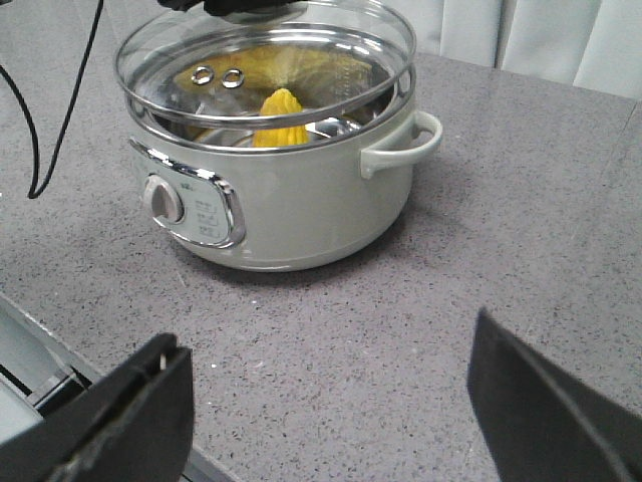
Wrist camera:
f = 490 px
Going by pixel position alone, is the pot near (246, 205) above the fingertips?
Yes.
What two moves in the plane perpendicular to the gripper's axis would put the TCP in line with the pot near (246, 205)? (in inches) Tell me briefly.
Go 2.2 in left and 1.4 in down.
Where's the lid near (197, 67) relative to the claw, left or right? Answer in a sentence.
With the gripper as reference, the lid near (197, 67) sits to the left.
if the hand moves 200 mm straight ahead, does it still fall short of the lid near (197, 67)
Yes
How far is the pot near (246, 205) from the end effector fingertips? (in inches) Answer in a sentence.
The Euclidean distance from the gripper fingertips to the pot near (246, 205) is 9.7 in.
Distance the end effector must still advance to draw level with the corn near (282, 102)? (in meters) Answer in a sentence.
In the gripper's forward direction, the gap from the tips to the corn near (282, 102) measures 0.370 m.
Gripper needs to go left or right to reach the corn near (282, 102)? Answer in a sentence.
Horizontally, the corn near (282, 102) is offset from the gripper to the left.
